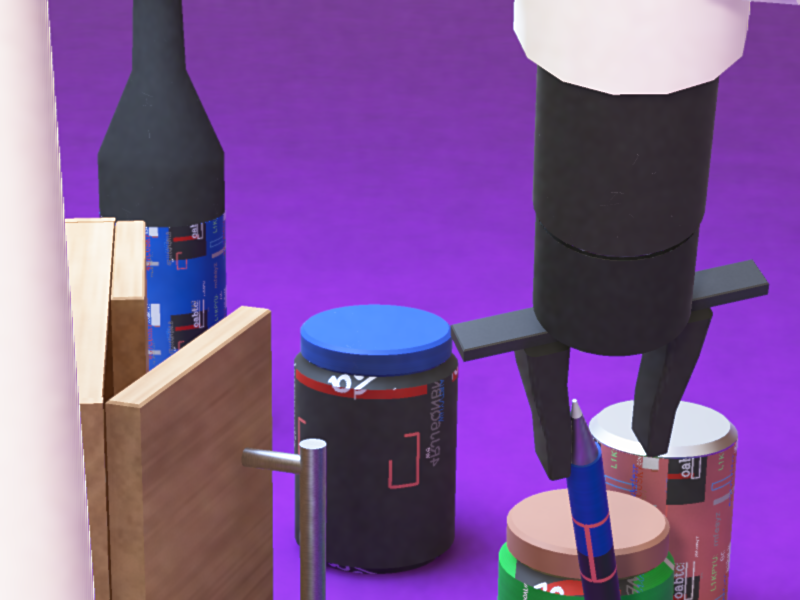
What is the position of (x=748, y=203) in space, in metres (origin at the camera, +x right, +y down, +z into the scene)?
(0.319, -0.088, 1.863)

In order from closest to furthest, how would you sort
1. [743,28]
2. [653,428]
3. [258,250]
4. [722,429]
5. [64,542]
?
[64,542]
[743,28]
[653,428]
[722,429]
[258,250]

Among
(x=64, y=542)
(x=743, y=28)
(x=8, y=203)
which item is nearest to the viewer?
(x=8, y=203)

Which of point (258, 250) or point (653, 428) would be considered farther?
point (258, 250)

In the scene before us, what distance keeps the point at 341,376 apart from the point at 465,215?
0.757 meters

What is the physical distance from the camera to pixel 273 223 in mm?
1778

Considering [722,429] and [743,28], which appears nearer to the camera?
[743,28]

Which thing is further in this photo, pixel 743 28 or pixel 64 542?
pixel 743 28

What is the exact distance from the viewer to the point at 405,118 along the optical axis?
2.190m

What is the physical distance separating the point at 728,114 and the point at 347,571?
4.071ft

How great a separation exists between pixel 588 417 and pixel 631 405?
0.294 meters

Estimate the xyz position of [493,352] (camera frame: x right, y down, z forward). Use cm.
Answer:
(3.2, 1.8, 70.6)

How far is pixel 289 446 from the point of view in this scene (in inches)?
50.28

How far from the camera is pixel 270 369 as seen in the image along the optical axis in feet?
2.813

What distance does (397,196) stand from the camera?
6.144ft

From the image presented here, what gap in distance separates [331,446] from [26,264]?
75.0 cm

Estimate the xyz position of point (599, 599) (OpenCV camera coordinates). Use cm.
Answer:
(8.0, 12.0, 81.4)

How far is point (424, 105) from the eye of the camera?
225.5cm

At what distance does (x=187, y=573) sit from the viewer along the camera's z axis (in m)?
0.798

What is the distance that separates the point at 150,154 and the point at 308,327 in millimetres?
169

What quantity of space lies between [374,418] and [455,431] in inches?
2.33

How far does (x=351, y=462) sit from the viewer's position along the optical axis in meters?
1.077

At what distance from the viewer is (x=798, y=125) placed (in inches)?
85.81
